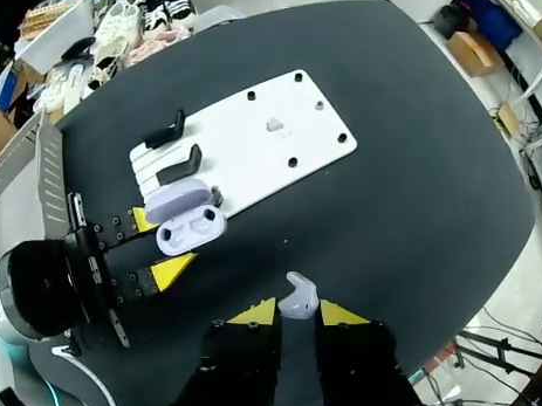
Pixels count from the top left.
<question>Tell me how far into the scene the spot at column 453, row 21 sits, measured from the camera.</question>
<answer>about 122.1 centimeters</answer>
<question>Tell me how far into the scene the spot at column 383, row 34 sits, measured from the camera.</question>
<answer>about 39.6 centimeters</answer>
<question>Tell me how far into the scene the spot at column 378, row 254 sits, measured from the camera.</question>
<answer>about 30.7 centimeters</answer>
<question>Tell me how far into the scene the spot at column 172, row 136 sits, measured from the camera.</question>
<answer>about 31.2 centimeters</answer>
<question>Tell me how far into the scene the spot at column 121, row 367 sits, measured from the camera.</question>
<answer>about 26.4 centimeters</answer>
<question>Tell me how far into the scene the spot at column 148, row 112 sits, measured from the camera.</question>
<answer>about 34.6 centimeters</answer>
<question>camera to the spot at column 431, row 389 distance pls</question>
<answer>about 85.5 centimeters</answer>
